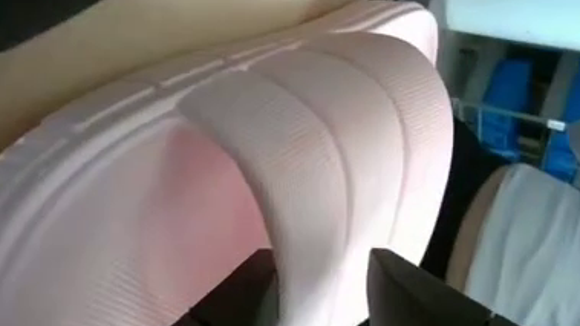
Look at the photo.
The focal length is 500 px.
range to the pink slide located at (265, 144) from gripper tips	3 centimeters
